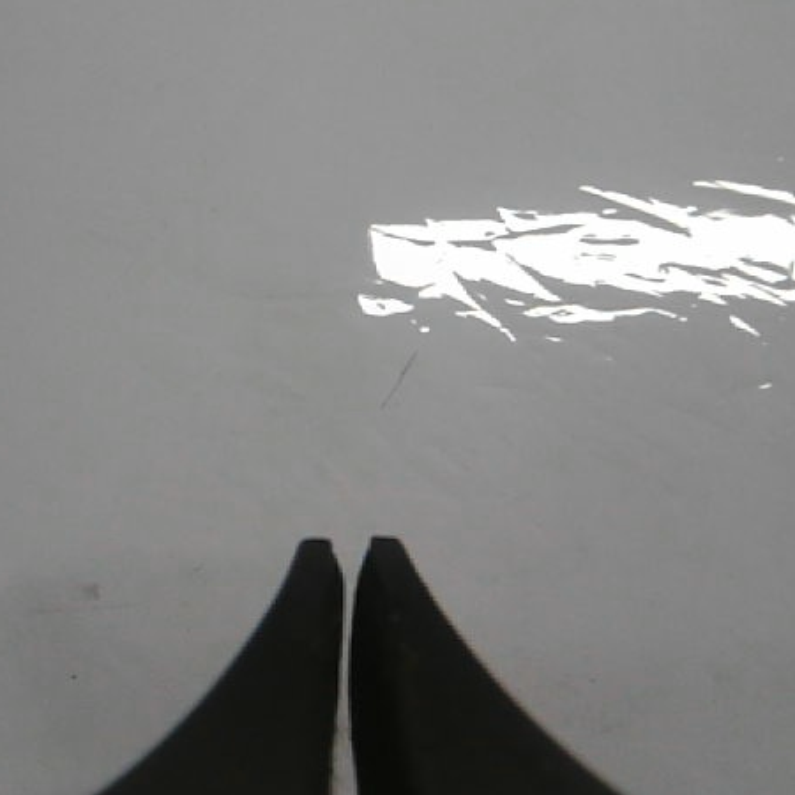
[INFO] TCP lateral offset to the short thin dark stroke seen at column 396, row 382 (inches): right: 0.5
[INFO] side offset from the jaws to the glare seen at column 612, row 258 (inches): right: 2.8
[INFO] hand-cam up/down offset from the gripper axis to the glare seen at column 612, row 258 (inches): up: 0.6
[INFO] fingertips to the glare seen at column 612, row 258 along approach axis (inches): 4.9
